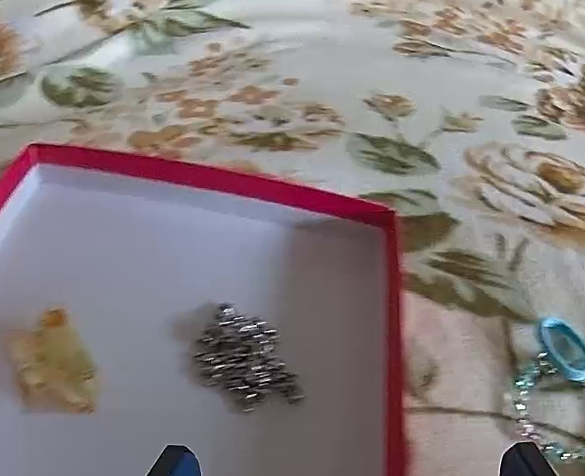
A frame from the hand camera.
The spot at (241, 25) is at a depth of 0.437m.
In camera coordinates, the spot at (175, 0) has a depth of 0.430m.
Along the camera's viewing axis, the spot at (494, 463) is 0.195m out.
The camera depth at the spot at (82, 63) is 0.385m.
The distance from the camera to the spot at (150, 63) is 0.405m.
The estimated depth of the spot at (265, 305) from the camera is 0.243m.
